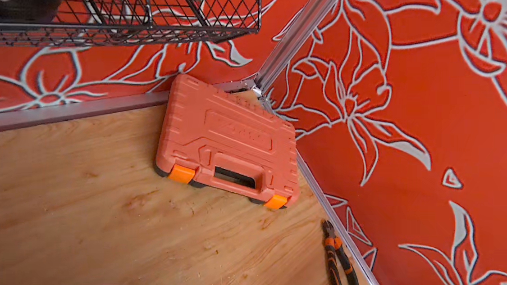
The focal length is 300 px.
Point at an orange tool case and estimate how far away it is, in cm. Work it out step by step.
Position in the image: (226, 147)
Edges: (163, 122), (296, 161)
Span in the image = √((296 - 163)² + (161 - 122)²) = 139 px
Real span ≈ 26.5 cm
Depth = focal length · real span / span in the image = 300 · 26.5 / 139 = 57.2 cm
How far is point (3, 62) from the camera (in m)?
0.37
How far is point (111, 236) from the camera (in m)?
0.43
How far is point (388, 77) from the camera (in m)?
0.62
